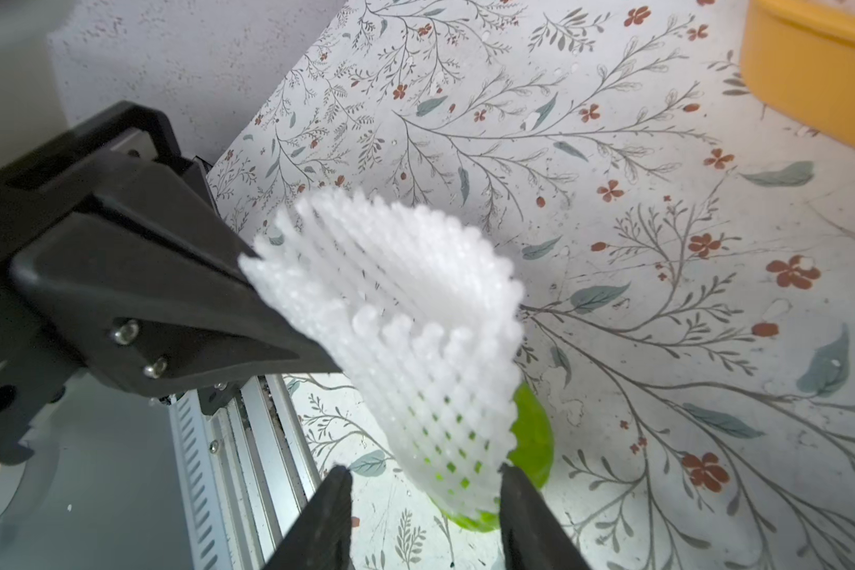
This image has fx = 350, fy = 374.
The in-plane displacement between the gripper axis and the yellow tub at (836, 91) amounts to 7.1 inches right and 3.6 inches up.
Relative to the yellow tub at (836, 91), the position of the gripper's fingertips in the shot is lower.
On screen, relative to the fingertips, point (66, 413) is higher.
